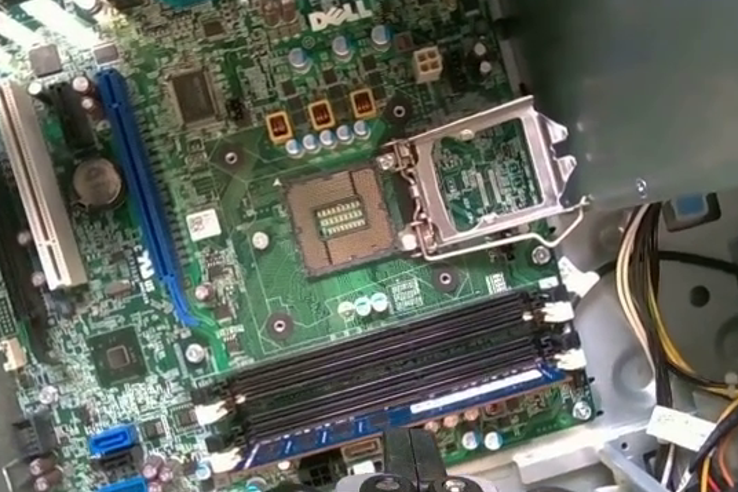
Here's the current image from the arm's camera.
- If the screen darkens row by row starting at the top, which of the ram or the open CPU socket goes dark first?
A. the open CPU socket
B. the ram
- A.
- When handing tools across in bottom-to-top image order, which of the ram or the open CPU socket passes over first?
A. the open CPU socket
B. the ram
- B.
